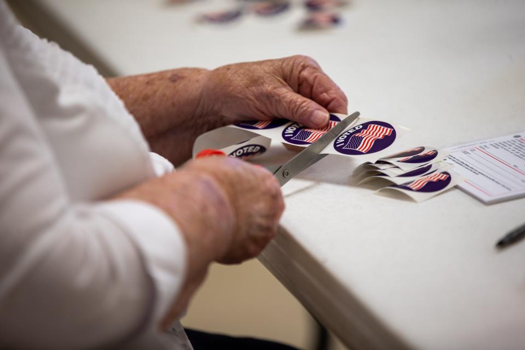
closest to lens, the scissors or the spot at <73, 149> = spot at <73, 149>
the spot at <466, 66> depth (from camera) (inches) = 30.6
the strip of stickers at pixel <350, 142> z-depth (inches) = 23.6
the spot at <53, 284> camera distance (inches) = 16.3
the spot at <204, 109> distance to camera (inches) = 26.4
